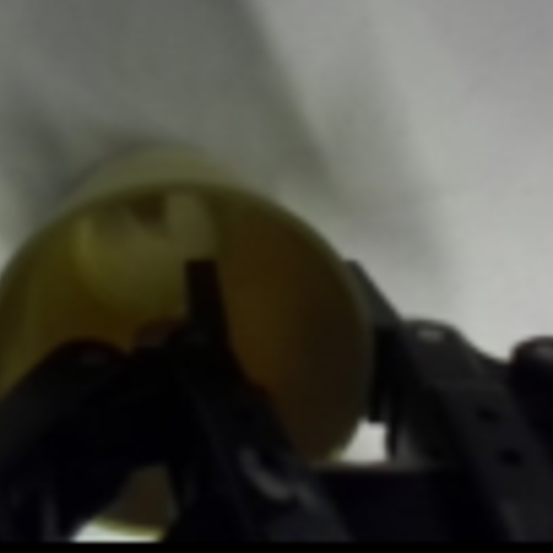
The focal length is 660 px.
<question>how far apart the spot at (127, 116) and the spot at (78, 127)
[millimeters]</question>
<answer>Just about 15 millimeters.</answer>
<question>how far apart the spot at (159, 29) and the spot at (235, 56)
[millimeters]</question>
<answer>Just about 23 millimeters.</answer>
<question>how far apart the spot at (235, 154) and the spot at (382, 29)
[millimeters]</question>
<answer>Just about 55 millimeters.</answer>
